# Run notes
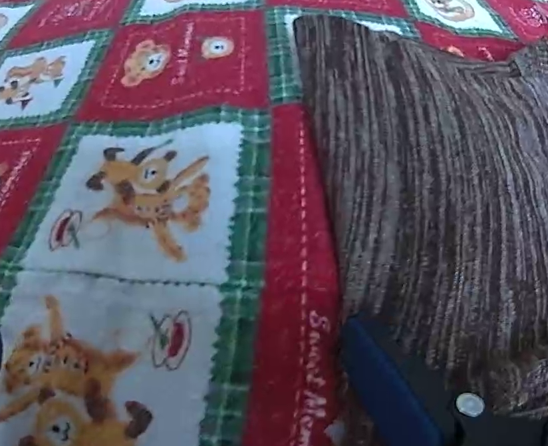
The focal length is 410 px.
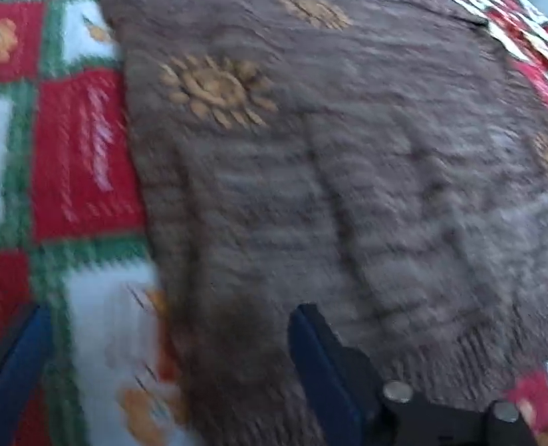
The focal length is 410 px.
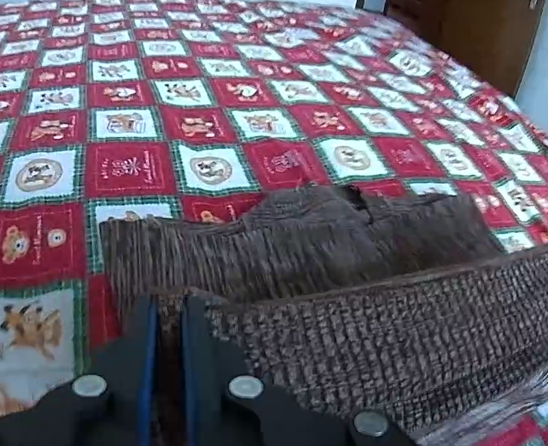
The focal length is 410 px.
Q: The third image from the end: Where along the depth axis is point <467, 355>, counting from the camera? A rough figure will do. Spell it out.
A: Ten centimetres
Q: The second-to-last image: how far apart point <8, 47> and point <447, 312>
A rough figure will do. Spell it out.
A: Twenty-four centimetres
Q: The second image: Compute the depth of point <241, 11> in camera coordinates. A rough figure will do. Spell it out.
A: Twenty-four centimetres
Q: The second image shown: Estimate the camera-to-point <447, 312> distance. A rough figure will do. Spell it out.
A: Sixteen centimetres
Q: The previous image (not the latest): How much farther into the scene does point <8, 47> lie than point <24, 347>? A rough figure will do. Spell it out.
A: Eight centimetres
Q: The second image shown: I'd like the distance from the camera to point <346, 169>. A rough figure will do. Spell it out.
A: Eighteen centimetres
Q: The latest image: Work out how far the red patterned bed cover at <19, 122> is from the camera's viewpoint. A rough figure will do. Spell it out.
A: Forty-three centimetres
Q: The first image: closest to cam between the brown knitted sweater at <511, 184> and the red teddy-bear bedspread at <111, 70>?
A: The brown knitted sweater
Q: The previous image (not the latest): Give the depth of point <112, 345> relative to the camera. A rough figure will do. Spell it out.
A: Eleven centimetres
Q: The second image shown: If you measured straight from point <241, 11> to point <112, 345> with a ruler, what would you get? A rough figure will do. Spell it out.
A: Twenty-one centimetres
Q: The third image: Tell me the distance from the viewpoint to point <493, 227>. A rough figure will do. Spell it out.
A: Forty-eight centimetres
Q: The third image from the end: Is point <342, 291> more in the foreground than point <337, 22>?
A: Yep
